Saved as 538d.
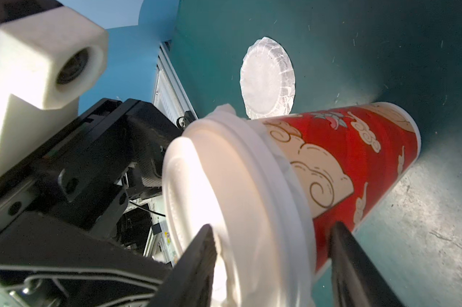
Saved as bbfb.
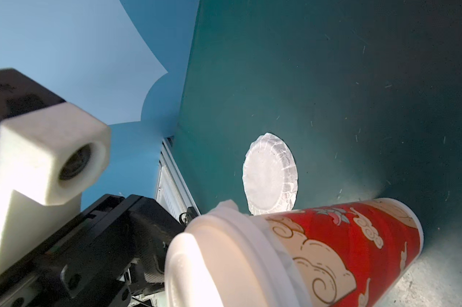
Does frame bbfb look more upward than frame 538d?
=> yes
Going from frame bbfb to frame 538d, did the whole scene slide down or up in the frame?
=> up
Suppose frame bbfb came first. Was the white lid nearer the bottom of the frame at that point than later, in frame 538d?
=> yes
